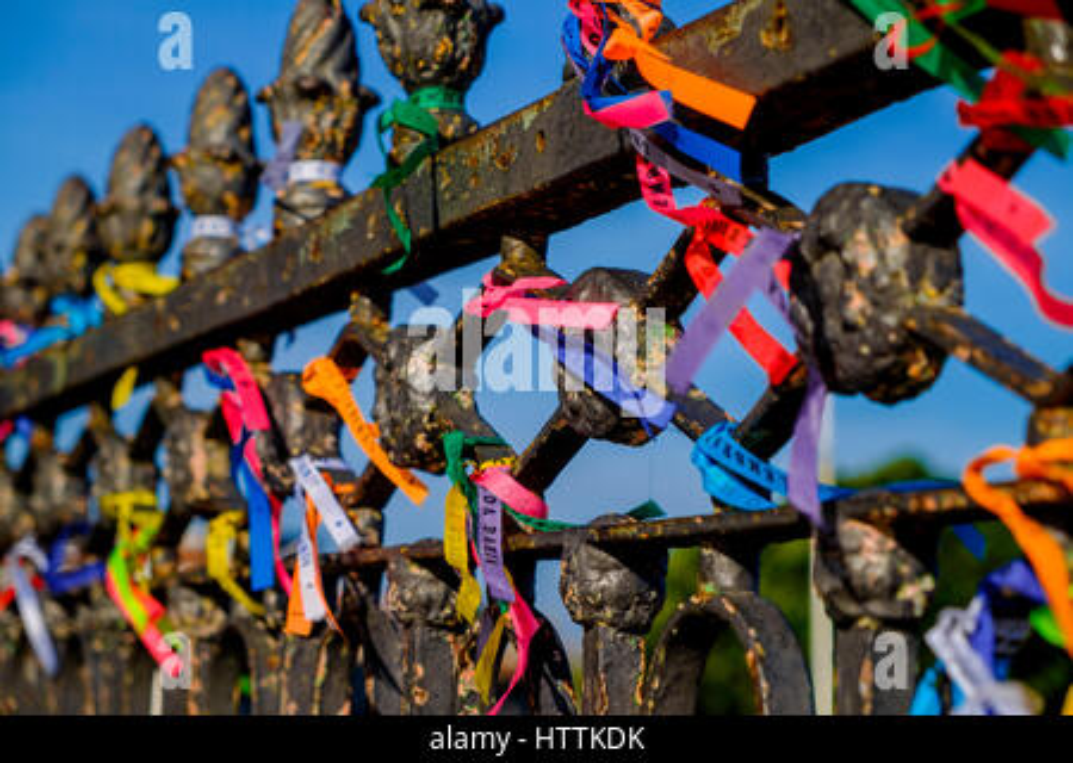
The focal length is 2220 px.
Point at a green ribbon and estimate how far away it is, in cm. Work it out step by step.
Position in the image: (470, 489)
Edges: (444, 456), (661, 516)
Span in the image = √((661 - 444)² + (516 - 456)²) = 225 px
Physical span ≈ 10.5 cm
Distance = focal length · physical span / span in the image = 2220 · 10.5 / 225 = 103.6 cm
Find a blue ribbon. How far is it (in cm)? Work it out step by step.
Position in the image: (771, 478)
Edges: (690, 456), (983, 537)
Span in the image = √((983 - 690)² + (537 - 456)²) = 304 px
Physical span ≈ 12.0 cm
Distance = focal length · physical span / span in the image = 2220 · 12.0 / 304 = 87.6 cm
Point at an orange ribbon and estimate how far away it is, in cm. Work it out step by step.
Position in the image: (678, 77)
Edges: (611, 34), (747, 120)
Span in the image = √((747 - 611)² + (120 - 34)²) = 161 px
Physical span ≈ 6.3 cm
Distance = focal length · physical span / span in the image = 2220 · 6.3 / 161 = 86.9 cm
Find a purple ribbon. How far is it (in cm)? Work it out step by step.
Position in the image: (726, 306)
Edges: (668, 385), (778, 232)
Span in the image = √((778 - 668)² + (385 - 232)²) = 188 px
Physical span ≈ 7.0 cm
Distance = focal length · physical span / span in the image = 2220 · 7.0 / 188 = 82.7 cm
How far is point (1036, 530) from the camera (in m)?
0.754
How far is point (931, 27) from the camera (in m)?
0.783
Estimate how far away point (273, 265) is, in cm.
123.6
